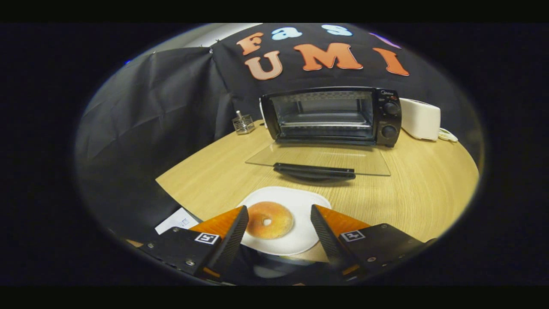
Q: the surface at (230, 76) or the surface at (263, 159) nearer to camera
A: The surface at (263, 159).
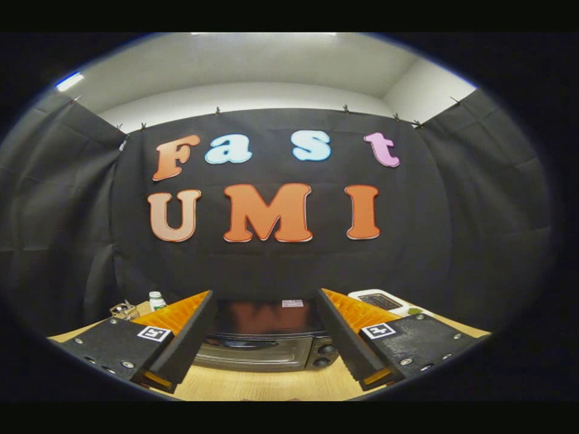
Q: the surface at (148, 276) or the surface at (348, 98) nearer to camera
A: The surface at (148, 276).
